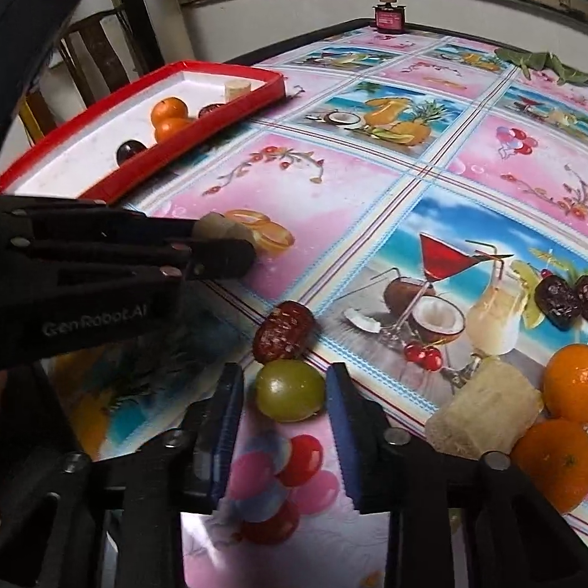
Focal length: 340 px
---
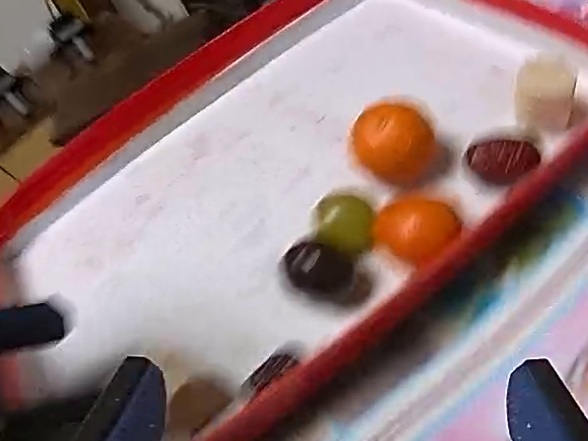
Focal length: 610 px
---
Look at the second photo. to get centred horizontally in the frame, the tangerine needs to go left.
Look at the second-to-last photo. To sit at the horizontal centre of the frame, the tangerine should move left.
